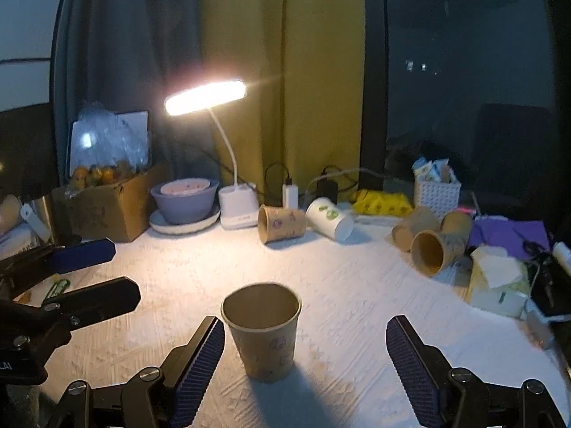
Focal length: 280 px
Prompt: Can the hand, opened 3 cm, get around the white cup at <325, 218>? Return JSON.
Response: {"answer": false}

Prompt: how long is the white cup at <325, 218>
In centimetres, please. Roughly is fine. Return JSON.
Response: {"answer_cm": 10}

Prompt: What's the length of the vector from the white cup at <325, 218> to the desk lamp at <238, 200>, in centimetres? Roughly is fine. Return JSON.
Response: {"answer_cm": 22}

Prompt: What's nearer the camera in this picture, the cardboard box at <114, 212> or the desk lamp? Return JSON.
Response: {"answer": "cardboard box"}

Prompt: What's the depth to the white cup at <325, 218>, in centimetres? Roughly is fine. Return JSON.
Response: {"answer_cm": 54}

